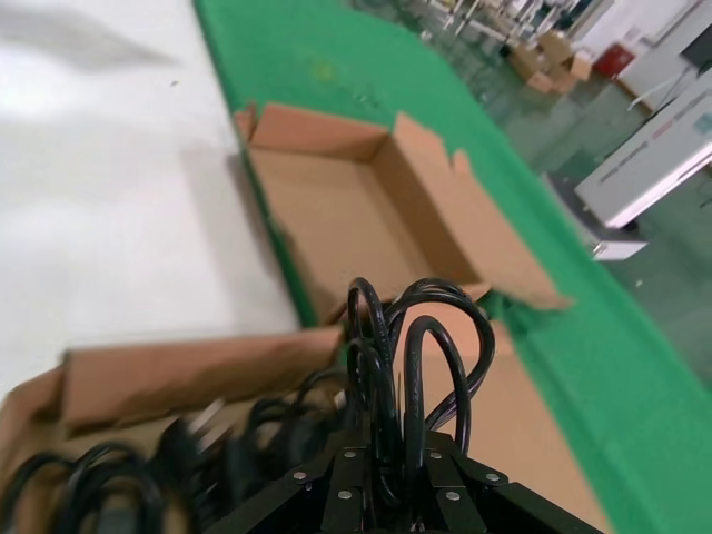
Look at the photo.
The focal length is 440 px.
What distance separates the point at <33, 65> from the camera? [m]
roughly 0.414 meters
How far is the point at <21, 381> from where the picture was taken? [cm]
roughly 25.9 centimeters
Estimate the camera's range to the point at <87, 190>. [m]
roughly 0.358 meters
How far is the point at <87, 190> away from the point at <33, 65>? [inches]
roughly 6.6 inches
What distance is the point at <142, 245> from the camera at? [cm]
roughly 35.1 centimeters
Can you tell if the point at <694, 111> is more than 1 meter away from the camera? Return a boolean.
true
